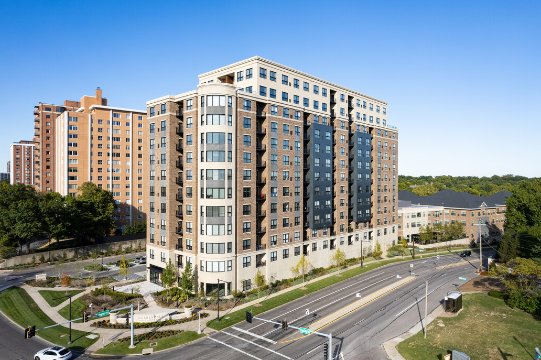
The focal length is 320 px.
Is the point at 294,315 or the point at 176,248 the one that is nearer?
the point at 294,315

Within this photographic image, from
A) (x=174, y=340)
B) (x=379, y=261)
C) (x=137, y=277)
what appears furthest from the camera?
(x=379, y=261)

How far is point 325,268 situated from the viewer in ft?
228

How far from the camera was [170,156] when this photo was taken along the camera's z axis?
57.0 meters

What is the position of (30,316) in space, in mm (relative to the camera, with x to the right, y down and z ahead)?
(-34896, 19812, 46284)

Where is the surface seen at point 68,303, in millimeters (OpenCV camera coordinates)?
(-33111, 20301, 52209)

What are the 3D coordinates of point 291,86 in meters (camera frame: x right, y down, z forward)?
(4.27, -18.89, 63.57)

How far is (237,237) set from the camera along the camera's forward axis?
53445 millimetres

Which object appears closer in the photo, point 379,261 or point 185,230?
point 185,230

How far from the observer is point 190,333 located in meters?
40.4

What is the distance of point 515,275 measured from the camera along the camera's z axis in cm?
5247

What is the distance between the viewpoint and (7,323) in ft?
145

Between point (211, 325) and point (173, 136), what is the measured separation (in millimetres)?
32644

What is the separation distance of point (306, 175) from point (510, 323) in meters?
40.2

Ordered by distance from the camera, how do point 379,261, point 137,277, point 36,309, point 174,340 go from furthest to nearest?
point 379,261 → point 137,277 → point 36,309 → point 174,340

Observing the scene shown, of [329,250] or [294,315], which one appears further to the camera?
[329,250]

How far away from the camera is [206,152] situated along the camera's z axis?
170 feet

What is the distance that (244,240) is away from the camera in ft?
179

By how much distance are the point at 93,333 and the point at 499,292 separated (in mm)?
63861

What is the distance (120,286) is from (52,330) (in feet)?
58.2

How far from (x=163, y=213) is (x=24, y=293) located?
2697cm

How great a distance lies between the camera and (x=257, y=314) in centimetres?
4579

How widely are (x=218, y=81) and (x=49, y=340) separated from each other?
161 ft
